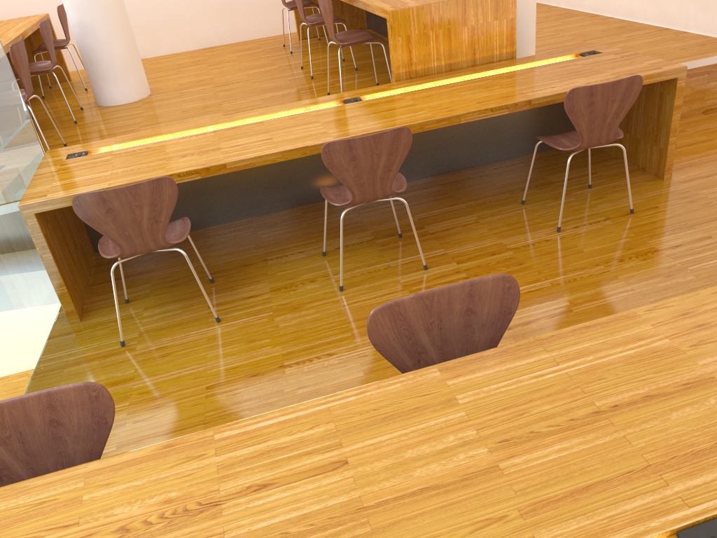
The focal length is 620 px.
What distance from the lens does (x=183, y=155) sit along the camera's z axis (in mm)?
2846

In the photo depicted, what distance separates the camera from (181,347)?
2598mm

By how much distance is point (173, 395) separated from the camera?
91.9 inches

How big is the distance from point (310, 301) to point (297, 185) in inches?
41.6

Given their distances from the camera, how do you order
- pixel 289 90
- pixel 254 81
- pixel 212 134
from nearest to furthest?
pixel 212 134 → pixel 289 90 → pixel 254 81

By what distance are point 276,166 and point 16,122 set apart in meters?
1.32

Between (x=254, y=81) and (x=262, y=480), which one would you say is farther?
(x=254, y=81)

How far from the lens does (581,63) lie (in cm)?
338

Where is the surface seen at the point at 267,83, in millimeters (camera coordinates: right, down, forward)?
(-717, -1459, 4873)

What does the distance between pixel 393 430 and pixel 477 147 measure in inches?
113

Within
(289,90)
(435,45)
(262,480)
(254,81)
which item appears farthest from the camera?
(254,81)

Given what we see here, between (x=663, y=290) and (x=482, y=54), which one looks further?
(x=482, y=54)

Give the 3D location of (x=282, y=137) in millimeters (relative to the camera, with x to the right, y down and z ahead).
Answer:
(-355, -613, 2899)

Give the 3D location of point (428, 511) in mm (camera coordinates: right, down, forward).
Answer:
(118, 411, 1055)

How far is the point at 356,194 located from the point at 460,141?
1.36 meters

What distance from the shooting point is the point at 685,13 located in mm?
4649

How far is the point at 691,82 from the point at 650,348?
11.2 ft

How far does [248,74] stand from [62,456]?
172 inches

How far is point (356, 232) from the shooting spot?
331cm

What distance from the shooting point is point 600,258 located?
2791 mm

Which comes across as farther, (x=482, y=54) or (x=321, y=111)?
(x=482, y=54)

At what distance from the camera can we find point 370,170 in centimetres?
259

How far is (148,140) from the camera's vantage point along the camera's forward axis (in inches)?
124
